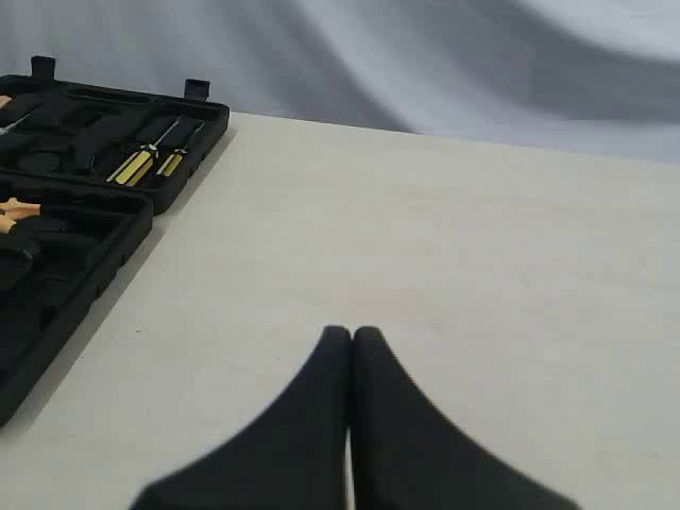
the point at (169, 277) camera range - 15.7 in
the toolbox at pixel (116, 250) range from camera - 15.0 in
the point at (375, 75) depth from viewpoint - 37.2 in
the point at (393, 334) distance from lens - 14.5 in
range offset the point at (482, 185) behind the point at (579, 366) - 8.6 in
the point at (359, 61) vs the point at (417, 150) depth delta - 11.5 in
3D distance between the point at (579, 366) and the toolbox at pixel (116, 250) - 13.2 in
